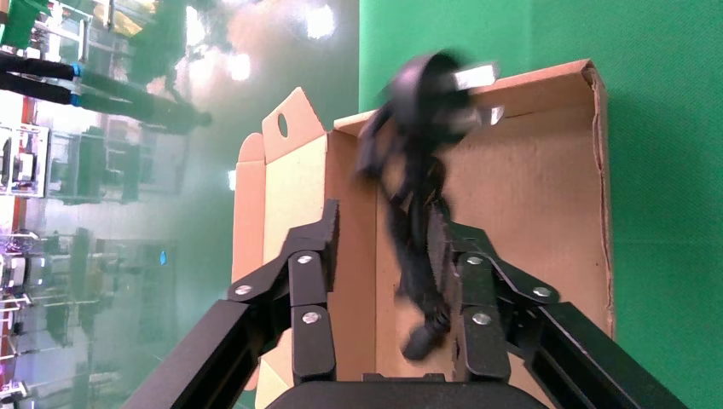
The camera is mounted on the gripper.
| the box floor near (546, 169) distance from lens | 0.23 metres |
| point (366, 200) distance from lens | 0.31 metres |
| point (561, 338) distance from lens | 0.09 metres |
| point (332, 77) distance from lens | 0.36 metres |
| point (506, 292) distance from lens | 0.11 metres |
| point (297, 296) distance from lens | 0.10 metres |
